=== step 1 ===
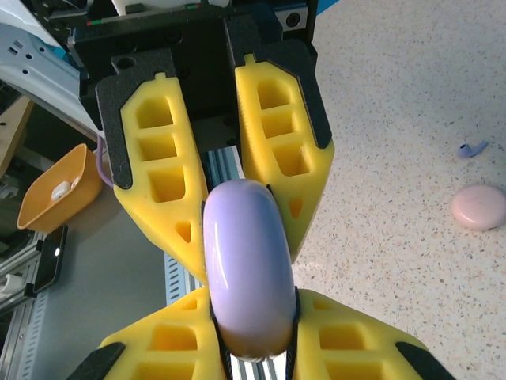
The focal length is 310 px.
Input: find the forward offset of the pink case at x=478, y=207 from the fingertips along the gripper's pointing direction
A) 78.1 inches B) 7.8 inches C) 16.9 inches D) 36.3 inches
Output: B
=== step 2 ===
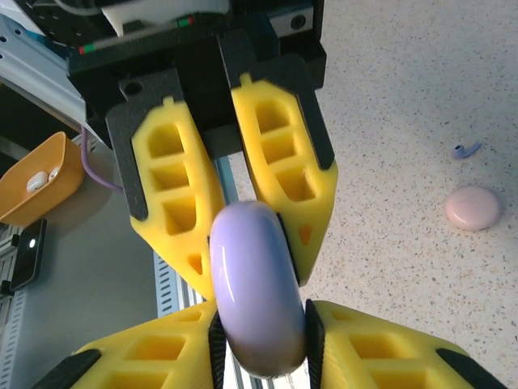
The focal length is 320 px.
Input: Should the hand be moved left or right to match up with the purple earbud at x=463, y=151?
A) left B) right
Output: B
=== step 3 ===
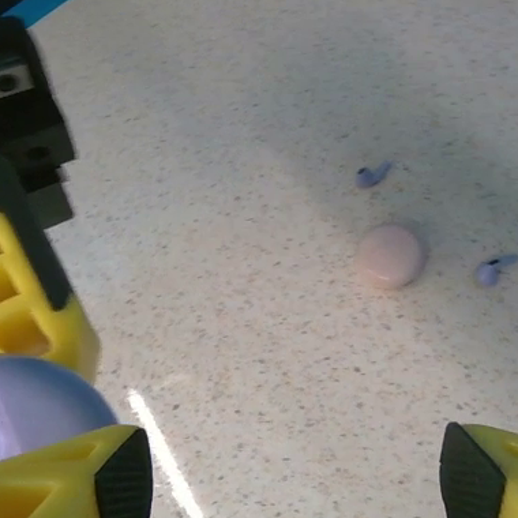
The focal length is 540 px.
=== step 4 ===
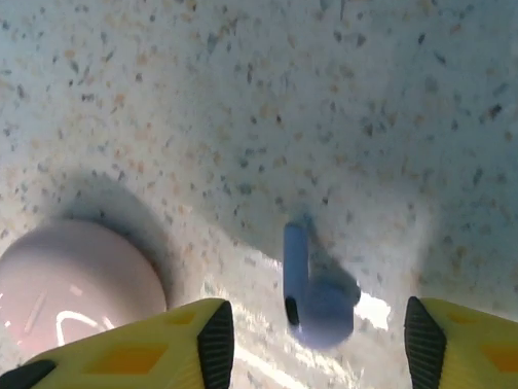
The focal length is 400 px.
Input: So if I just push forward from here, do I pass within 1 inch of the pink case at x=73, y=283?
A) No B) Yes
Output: A
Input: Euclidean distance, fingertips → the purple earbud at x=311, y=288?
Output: 0.4 inches
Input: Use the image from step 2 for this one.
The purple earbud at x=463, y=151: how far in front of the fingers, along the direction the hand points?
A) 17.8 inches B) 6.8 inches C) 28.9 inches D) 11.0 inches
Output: D
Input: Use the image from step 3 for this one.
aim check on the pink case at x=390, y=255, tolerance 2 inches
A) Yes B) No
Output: B
